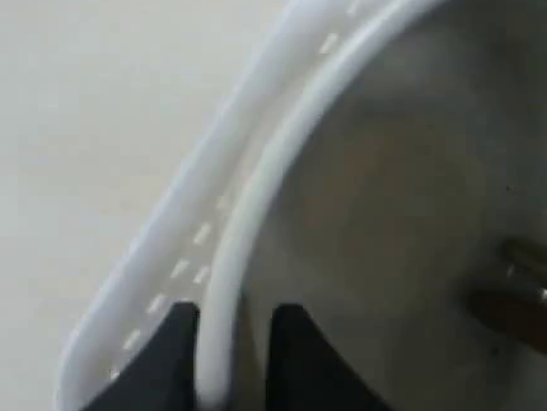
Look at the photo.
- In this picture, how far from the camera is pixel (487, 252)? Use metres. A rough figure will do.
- 0.16m
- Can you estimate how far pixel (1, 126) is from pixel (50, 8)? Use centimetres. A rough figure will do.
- 6cm
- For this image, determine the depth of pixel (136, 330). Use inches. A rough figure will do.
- 9in
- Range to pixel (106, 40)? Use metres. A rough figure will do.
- 0.28m
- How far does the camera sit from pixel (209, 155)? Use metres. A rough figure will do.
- 0.23m
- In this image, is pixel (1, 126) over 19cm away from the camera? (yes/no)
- yes
